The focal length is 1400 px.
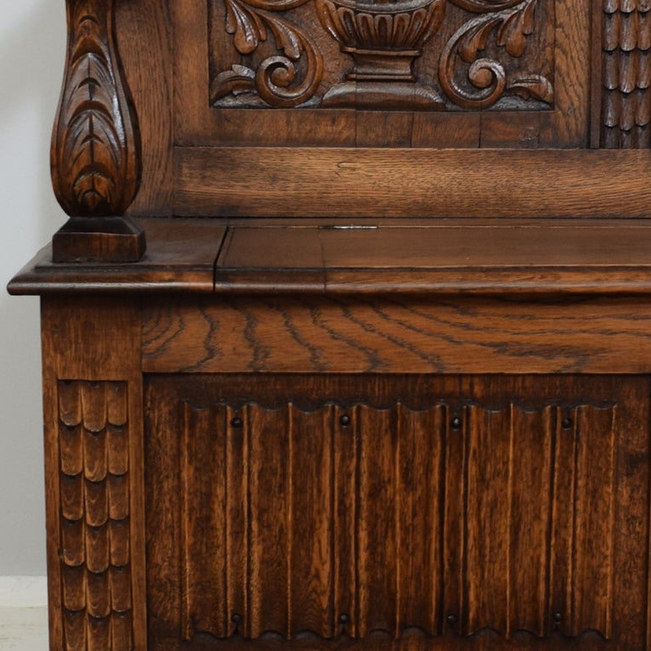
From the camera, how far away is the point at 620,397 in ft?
4.99

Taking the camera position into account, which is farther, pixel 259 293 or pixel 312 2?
pixel 312 2

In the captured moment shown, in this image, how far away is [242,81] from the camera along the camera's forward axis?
1.92m

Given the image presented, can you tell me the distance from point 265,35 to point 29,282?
1.99ft

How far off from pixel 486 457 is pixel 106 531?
0.42m

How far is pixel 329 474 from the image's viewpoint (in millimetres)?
1535

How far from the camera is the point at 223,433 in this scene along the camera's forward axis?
60.4 inches

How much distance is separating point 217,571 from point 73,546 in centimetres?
16

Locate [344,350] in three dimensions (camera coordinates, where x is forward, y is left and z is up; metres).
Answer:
(1.51, -0.02, -0.03)

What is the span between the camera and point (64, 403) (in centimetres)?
152

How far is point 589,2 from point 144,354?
82 centimetres

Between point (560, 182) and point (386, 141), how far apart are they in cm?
24

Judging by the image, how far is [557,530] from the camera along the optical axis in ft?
5.06

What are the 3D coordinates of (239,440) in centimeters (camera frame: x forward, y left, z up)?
(154, 9, -13)

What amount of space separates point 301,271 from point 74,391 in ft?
0.91

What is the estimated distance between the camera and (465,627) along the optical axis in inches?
61.5

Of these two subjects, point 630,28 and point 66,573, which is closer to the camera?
point 66,573

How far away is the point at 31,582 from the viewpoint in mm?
2167

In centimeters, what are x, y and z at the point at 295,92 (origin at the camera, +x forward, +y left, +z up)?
(192, 4, 32)

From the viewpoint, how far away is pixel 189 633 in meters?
1.57

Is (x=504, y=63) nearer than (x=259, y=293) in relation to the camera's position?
No
